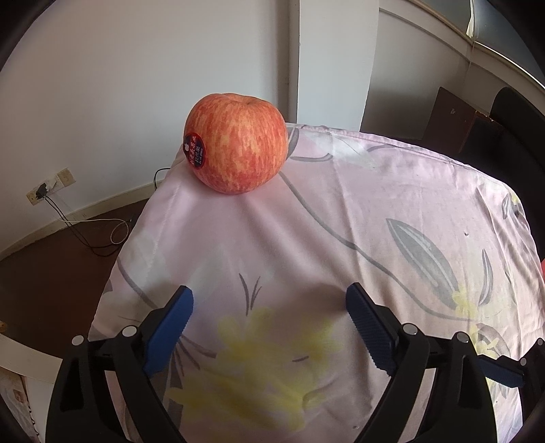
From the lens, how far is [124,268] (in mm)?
118

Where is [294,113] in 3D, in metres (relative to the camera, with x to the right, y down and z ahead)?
(0.080, -0.406, 0.641)

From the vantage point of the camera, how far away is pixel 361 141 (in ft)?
0.638

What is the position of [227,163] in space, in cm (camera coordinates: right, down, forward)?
(-2.8, -4.4, 12.7)

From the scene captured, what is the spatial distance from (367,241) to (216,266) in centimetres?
10.4

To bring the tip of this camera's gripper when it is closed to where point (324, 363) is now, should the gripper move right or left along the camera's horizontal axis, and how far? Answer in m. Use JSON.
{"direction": "right", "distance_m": 0.029}

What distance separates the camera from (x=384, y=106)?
0.856m

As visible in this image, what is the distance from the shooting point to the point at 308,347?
0.100 m

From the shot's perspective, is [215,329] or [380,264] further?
[380,264]

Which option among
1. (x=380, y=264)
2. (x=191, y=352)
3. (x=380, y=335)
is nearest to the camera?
(x=380, y=335)

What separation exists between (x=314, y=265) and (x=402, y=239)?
7.6 cm

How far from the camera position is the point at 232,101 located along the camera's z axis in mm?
119

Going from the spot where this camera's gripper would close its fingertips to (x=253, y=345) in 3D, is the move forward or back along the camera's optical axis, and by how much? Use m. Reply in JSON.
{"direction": "back", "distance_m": 0.030}

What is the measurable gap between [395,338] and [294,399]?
0.197 feet

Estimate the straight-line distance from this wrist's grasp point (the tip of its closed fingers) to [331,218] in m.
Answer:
0.066

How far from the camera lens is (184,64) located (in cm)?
47.8

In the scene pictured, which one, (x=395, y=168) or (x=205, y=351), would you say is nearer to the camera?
(x=205, y=351)

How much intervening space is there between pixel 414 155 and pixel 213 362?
263mm

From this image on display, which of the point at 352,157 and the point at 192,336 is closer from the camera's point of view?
the point at 192,336

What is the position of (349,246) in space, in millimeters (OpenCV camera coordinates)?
(53, 11, 136)

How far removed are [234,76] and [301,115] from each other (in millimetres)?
269

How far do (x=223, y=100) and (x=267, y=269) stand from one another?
0.115 meters

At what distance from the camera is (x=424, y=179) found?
0.579 feet

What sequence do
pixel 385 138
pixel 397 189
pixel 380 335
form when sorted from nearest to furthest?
pixel 380 335 < pixel 397 189 < pixel 385 138

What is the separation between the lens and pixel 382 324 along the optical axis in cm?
7.4

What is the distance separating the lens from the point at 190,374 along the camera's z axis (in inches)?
3.50

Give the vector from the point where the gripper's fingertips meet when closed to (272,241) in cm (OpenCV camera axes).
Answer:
(0.1, -2.8, 0.9)
